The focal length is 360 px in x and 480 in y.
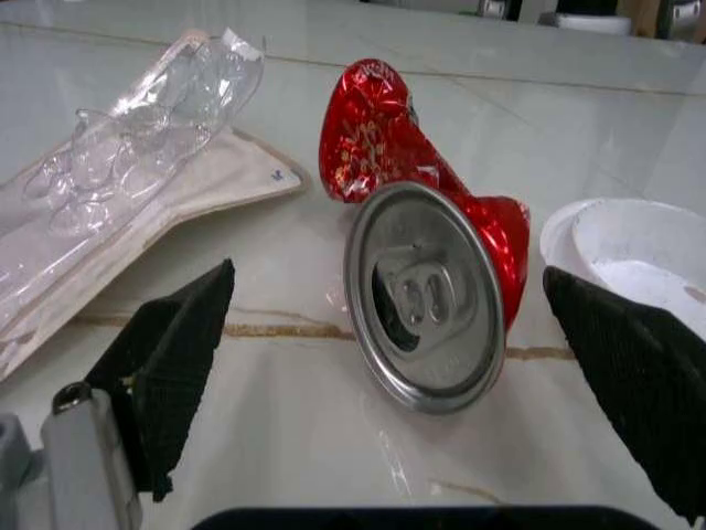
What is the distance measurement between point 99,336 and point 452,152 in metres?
0.198

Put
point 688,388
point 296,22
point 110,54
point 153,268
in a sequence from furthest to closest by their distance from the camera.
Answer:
point 296,22
point 110,54
point 153,268
point 688,388

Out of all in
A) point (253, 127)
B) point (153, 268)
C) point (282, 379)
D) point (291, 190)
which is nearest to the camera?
point (282, 379)

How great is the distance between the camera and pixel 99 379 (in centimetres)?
7.1

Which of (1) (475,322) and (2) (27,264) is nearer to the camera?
(1) (475,322)

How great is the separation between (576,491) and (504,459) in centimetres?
2.0

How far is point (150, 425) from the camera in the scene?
70 mm

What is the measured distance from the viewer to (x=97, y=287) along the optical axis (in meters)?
0.124

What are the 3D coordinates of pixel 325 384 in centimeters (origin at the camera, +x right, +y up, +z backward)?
(-0.8, -2.9, -12.0)

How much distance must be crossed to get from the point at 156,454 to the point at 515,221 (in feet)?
0.302

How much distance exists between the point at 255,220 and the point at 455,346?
0.373 feet

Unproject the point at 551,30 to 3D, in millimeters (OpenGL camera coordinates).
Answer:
(292, 256, -511)

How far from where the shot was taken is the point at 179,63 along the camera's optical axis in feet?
0.630

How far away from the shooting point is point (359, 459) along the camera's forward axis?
0.105 metres

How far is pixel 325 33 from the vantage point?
1.442 ft

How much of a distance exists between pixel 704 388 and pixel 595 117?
261mm

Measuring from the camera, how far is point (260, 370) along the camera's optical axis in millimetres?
123

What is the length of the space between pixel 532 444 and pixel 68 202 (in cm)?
18.6

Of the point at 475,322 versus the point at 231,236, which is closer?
the point at 475,322

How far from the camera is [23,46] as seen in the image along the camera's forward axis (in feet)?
1.212

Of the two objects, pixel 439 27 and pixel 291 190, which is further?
pixel 439 27

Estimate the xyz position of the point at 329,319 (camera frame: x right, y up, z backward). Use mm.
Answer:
(-8, -15, -138)

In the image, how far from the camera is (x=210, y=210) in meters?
0.153
